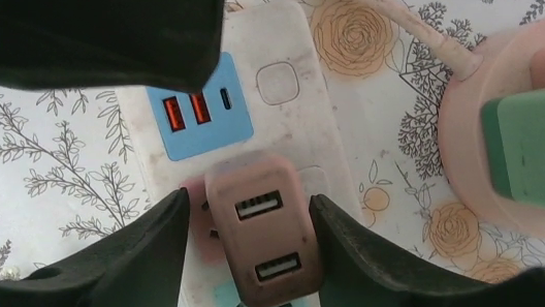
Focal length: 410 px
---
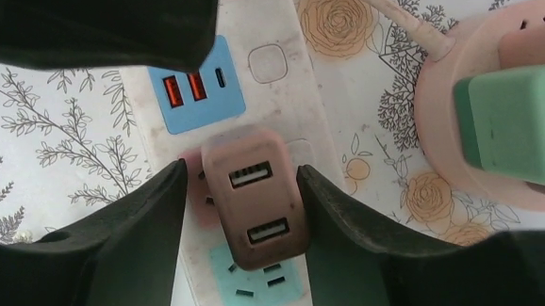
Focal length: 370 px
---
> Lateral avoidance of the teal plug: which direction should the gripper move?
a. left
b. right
a
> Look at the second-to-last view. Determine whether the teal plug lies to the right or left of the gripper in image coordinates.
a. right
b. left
a
